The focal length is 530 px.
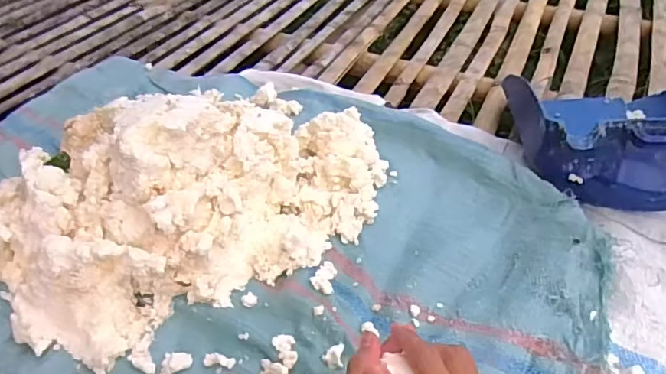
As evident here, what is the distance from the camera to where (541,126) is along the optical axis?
0.784m

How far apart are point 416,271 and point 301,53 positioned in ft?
2.146

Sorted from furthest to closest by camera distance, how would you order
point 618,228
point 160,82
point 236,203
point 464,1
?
point 464,1 > point 160,82 > point 618,228 > point 236,203

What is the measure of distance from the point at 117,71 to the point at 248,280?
24.37 inches

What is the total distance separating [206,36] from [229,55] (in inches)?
4.70

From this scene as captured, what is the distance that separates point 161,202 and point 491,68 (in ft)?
2.584

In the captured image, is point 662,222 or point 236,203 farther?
point 662,222

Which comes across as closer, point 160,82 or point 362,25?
point 160,82

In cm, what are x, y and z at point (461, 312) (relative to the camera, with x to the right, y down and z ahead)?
(15.8, 15.6, 69.9)

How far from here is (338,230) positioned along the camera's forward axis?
0.773m

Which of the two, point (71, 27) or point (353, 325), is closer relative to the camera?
point (353, 325)

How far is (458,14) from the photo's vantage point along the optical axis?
1355mm

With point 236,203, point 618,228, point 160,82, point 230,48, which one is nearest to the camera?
point 236,203

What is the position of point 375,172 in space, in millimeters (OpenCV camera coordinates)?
(63, -24, 843)

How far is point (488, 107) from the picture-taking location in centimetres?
104.1

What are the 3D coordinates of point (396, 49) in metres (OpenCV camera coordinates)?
(0.142, -0.316, 1.229)

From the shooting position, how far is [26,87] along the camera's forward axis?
1.090m

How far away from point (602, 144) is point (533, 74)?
41.4 centimetres

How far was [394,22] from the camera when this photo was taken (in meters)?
1.317

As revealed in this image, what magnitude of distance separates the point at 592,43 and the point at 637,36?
10.8 cm

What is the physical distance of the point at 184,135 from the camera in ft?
2.237

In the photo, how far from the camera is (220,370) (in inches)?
24.87

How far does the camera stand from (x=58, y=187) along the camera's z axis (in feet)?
2.239
